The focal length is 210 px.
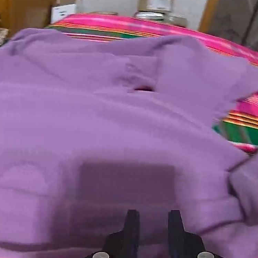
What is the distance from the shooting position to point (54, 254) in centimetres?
11.9

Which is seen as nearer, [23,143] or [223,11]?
[23,143]

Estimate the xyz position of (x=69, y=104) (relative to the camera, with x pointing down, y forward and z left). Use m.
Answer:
(-0.027, 0.223, 0.064)

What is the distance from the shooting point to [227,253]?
0.401 ft

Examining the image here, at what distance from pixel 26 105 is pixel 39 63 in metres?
0.09

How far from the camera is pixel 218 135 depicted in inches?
8.26

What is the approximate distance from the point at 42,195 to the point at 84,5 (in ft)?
4.46

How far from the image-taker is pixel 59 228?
0.14m

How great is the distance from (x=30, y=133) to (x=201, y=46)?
24.8cm

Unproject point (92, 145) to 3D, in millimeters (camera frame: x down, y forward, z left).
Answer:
(15, 190, 33)

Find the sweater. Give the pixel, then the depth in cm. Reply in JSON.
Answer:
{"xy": [75, 117], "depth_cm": 21.2}

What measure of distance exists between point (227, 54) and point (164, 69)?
313mm

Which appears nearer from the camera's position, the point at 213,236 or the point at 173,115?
the point at 213,236

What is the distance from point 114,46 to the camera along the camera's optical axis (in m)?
0.29

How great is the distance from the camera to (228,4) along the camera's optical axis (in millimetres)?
1286

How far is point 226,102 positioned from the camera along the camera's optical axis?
0.832 feet

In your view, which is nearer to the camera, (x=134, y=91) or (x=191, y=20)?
(x=134, y=91)

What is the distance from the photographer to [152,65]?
26.0 cm
